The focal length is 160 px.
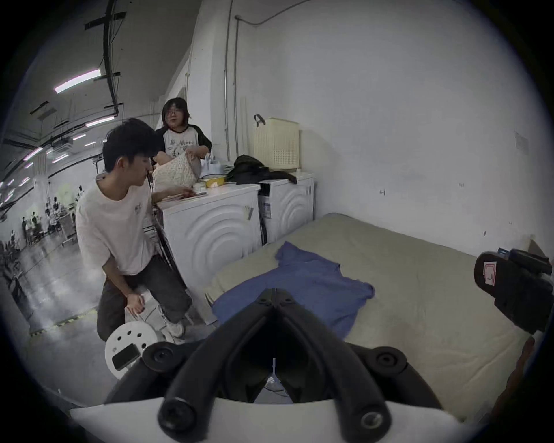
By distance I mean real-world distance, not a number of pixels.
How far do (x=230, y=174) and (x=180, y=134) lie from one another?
552mm

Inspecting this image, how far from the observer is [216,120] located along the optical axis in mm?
1449

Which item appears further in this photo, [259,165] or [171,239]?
[259,165]

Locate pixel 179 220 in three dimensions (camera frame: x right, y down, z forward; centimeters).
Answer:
(-44.7, -0.8, 65.9)

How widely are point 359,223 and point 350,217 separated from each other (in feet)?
0.44

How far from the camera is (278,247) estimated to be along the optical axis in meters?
0.93

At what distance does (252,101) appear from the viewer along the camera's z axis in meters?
1.63

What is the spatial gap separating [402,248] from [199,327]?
1.45 m

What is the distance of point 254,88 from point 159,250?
2.03 metres

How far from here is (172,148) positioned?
3.277ft

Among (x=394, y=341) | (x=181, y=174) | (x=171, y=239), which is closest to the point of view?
(x=394, y=341)

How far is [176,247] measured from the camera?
2.219ft

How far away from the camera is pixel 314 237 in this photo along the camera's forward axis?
102.8 cm

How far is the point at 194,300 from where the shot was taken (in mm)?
803

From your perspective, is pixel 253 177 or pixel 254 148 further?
pixel 254 148

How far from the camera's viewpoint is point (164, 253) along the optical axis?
0.72 metres

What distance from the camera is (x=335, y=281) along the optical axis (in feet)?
2.12

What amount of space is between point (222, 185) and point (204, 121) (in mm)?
1079

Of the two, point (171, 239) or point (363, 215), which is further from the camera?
point (363, 215)

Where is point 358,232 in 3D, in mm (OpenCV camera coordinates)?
(571, 73, 1062)

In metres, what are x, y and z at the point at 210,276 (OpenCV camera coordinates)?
(-0.378, 0.308, 0.846)

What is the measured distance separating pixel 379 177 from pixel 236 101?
1703 millimetres

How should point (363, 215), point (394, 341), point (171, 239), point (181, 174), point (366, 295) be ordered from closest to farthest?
1. point (394, 341)
2. point (366, 295)
3. point (171, 239)
4. point (181, 174)
5. point (363, 215)
